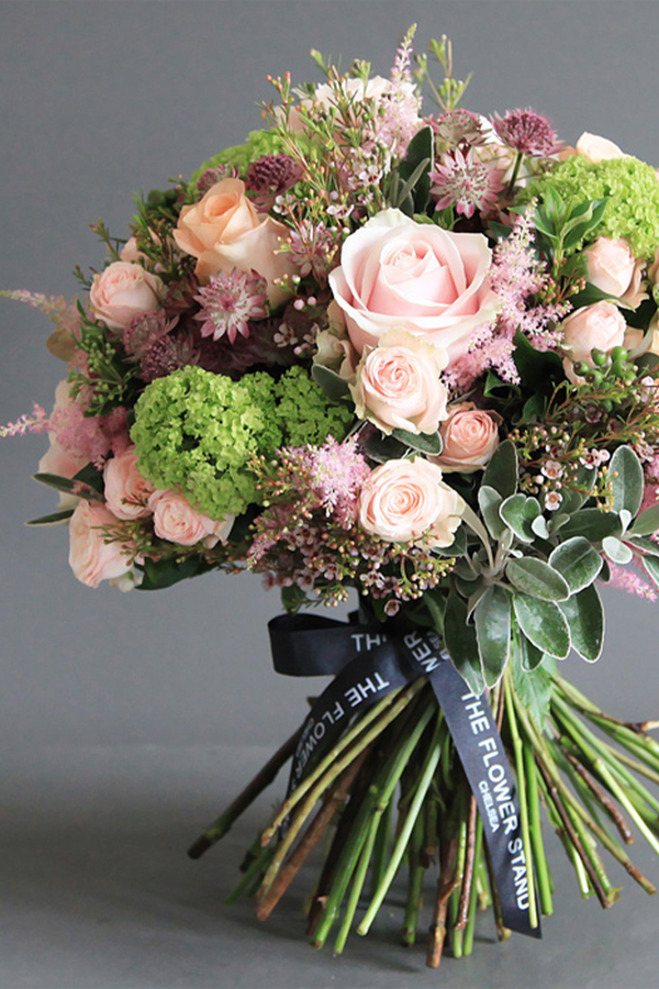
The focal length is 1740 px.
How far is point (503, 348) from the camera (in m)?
0.745
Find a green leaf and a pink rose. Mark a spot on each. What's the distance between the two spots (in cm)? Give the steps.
Green leaf: at (462, 644), depth ≈ 78.4 cm
Pink rose: at (413, 282), depth ≈ 73.7 cm
Gap across the image ≈ 15.9 cm
Depth gap = 78.4 - 73.7 = 4.7 cm
Straight-line distance = √(gap across the image² + depth gap²) = √(15.9² + 4.7²) = 16.6 cm
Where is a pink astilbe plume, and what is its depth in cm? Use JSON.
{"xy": [514, 310], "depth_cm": 74.7}
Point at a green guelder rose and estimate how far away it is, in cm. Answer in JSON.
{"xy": [225, 431], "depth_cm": 74.1}
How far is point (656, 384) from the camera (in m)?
0.766
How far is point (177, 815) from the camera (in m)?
1.017
